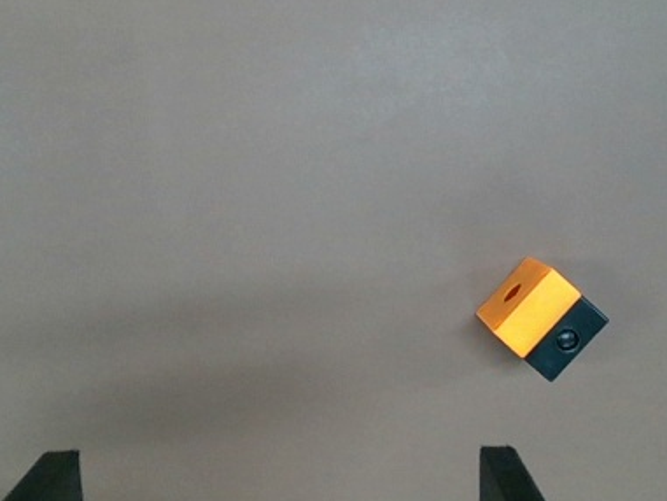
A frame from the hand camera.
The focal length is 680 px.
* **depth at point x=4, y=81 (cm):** 60.3
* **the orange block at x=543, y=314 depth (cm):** 55.3
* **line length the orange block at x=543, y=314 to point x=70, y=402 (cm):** 43.8
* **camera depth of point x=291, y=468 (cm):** 65.4
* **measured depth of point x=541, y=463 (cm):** 65.1
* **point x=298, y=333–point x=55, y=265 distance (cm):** 23.5
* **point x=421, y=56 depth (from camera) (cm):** 59.8
